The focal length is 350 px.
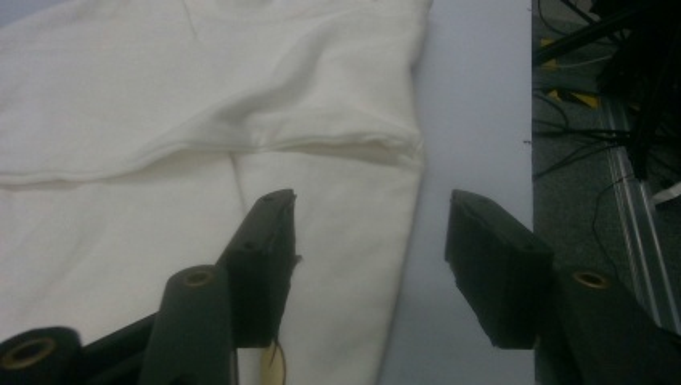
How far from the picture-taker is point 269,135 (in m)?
0.163

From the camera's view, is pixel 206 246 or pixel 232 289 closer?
pixel 232 289

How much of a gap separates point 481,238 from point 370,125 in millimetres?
96

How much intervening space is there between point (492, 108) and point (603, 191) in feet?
3.322

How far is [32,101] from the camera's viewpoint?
178 millimetres

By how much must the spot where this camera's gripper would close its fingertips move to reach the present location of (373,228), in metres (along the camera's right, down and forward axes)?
(0.004, 0.006, 0.027)

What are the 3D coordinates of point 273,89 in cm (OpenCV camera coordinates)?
(-3.4, -5.5, 18.2)

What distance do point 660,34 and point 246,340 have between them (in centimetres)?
139.4

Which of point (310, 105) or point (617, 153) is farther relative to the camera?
point (617, 153)

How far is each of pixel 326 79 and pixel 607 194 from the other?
1.074m

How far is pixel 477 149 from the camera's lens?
0.548 feet

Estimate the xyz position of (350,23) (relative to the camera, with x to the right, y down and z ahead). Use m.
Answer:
(0.007, -0.104, 0.210)

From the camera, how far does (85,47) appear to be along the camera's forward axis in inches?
7.98

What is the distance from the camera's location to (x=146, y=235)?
13.8 cm

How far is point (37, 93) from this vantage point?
0.181 m

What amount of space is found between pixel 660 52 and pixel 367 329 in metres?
1.346

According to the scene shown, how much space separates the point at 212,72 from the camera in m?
0.191

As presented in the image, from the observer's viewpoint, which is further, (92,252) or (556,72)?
(556,72)

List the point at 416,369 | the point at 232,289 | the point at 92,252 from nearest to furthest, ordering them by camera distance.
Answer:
the point at 232,289, the point at 416,369, the point at 92,252

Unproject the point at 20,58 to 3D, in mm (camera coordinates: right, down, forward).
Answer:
(-175, -74, 189)

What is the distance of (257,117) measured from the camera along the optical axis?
16.8 cm

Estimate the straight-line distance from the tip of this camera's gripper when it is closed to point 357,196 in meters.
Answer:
0.036

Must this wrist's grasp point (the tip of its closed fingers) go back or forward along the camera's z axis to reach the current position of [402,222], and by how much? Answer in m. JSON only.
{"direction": "forward", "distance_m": 0.028}

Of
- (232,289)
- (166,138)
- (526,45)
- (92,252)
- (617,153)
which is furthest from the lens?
(617,153)

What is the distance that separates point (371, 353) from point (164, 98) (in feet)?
0.518

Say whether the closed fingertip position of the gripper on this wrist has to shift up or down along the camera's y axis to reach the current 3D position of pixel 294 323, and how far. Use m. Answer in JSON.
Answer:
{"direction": "down", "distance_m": 0.036}

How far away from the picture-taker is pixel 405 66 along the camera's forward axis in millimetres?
180
